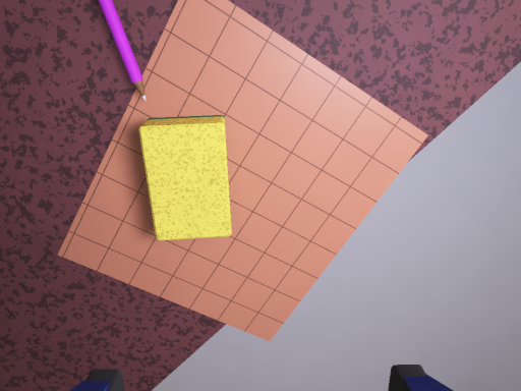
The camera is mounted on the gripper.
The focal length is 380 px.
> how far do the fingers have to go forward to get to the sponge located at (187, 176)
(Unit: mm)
245 mm
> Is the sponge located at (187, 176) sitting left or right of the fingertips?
left
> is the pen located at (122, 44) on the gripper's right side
no
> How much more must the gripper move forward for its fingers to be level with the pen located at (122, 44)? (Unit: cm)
26.0 cm
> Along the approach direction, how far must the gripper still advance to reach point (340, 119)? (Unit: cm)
28.8 cm
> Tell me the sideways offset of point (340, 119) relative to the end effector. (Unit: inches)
3.3 in to the right
